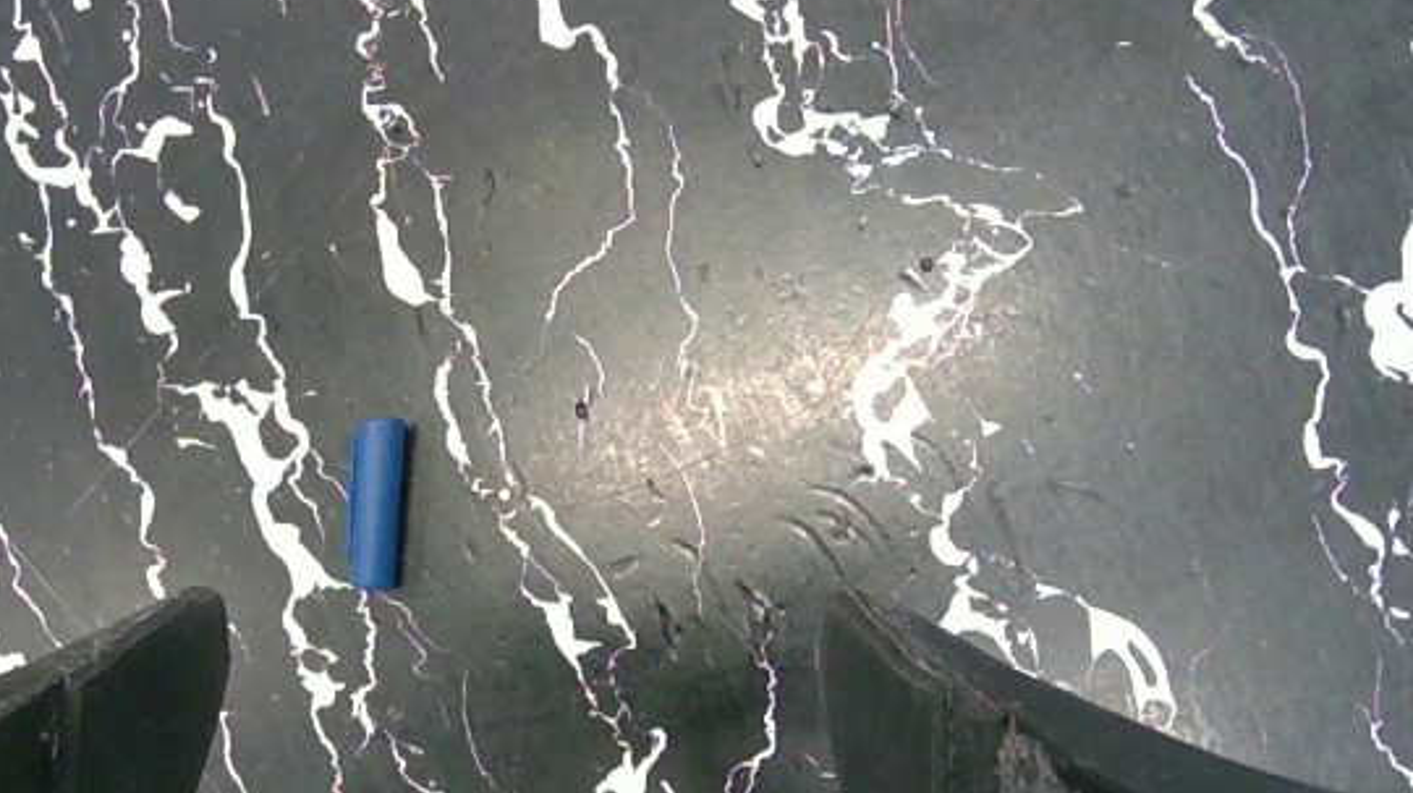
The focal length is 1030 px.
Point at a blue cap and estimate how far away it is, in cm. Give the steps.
Pixel: (380, 506)
Opposite edges: (371, 592), (384, 420)
Size in pixels = √((384 − 371)² + (592 − 420)²) = 172 px
Actual size ≈ 4.2 cm
Depth = focal length × actual size ÷ size in pixels = 1030 × 4.2 ÷ 172 = 25.2 cm
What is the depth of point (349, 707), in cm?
26.0
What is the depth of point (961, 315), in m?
0.23
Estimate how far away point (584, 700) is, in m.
0.25
